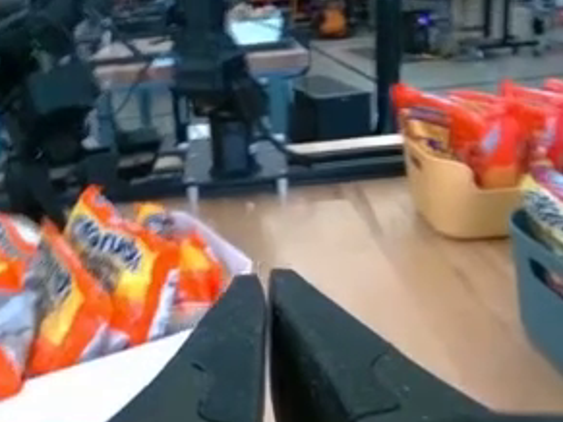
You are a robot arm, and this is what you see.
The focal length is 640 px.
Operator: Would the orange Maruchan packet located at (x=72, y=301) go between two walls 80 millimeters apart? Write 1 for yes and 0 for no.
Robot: 1
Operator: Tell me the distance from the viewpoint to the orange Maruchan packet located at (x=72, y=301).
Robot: 0.349 meters
